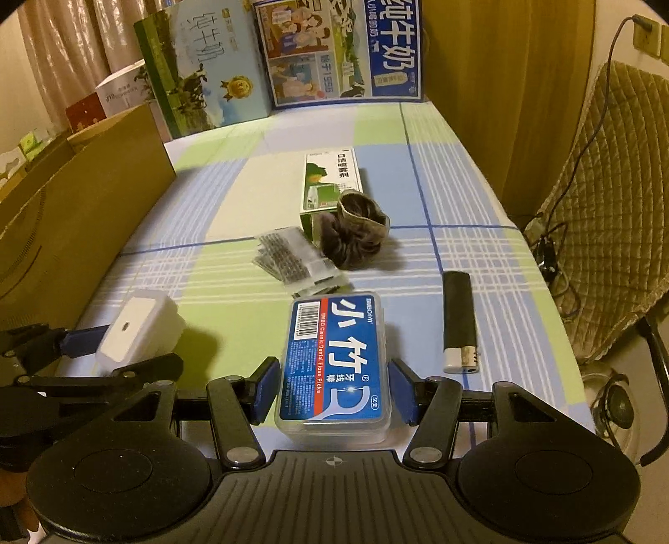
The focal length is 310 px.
### Jaw opening for the blue label @ (330, 375), in centimetres? Just the number.
4

### Out of the blue label @ (330, 375) and the cardboard box @ (77, 206), which one is the farther away?
cardboard box

